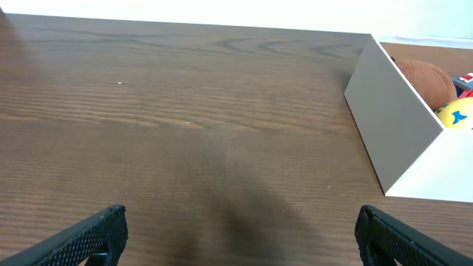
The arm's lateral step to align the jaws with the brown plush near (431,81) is 0.214 m right.
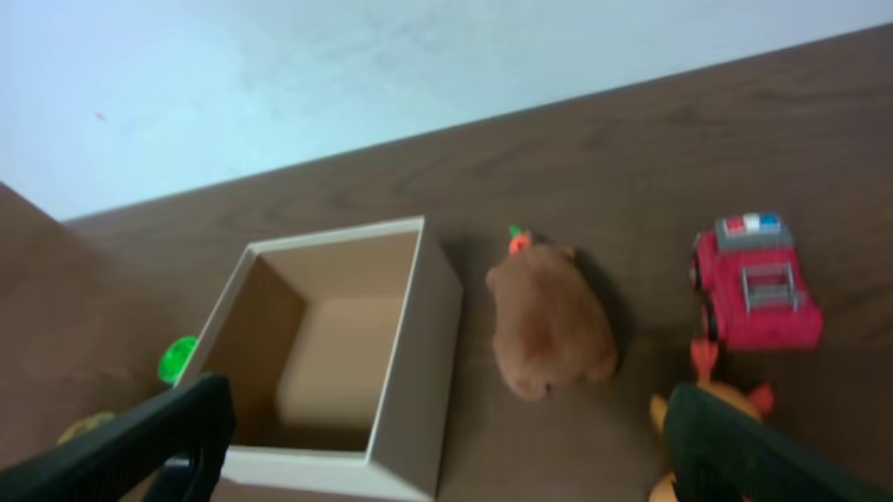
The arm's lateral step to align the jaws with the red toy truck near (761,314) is 0.186 m right.
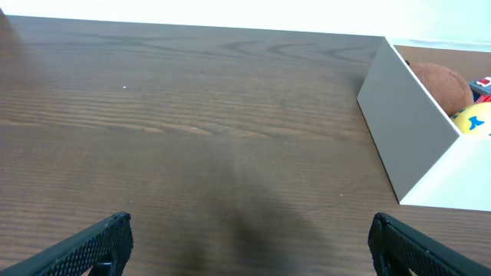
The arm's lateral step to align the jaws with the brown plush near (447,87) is 0.214 m right.
